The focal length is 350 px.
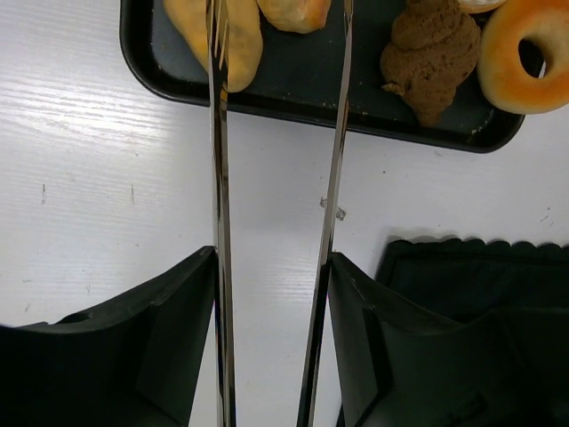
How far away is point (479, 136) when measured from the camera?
1.090 feet

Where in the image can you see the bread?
(293, 12)

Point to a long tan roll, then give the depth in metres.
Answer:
(241, 40), 0.230 metres

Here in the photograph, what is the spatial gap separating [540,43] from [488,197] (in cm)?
14.8

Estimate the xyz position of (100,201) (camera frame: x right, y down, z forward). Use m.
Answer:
(-0.147, -0.012, 0.278)

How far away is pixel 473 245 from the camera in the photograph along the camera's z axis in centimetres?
37.4

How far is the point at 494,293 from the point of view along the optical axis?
15.80 inches

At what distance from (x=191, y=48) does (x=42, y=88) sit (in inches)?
4.40

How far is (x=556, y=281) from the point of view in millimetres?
419

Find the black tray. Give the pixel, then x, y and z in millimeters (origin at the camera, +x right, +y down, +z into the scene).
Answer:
(293, 93), at (8, -100, 285)

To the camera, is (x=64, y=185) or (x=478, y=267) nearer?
(x=64, y=185)

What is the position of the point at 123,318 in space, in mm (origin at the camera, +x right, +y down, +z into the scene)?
(-34, 21, 72)

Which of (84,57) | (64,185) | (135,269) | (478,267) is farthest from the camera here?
(478,267)

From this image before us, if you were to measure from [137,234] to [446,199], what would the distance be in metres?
0.297

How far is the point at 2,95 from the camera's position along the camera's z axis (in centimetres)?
24.0

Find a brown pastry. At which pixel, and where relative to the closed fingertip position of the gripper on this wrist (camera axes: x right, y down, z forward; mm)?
[431, 53], offset (111, -133, 97)

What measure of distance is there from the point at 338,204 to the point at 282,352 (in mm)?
168

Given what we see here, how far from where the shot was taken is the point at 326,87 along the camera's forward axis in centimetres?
28.9

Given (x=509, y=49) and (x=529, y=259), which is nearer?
(x=509, y=49)

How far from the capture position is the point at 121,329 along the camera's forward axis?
2.60 inches

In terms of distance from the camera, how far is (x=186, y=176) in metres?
0.287
